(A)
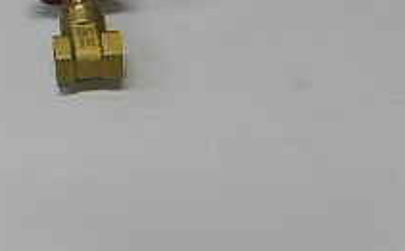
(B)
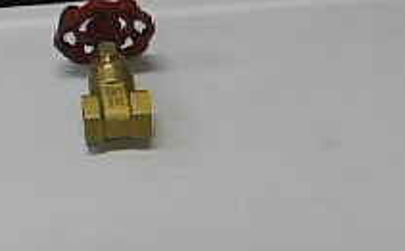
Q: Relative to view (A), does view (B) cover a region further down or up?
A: Up
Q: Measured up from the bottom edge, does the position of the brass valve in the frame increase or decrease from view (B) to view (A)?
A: Increase
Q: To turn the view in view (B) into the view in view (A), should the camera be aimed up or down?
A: Down
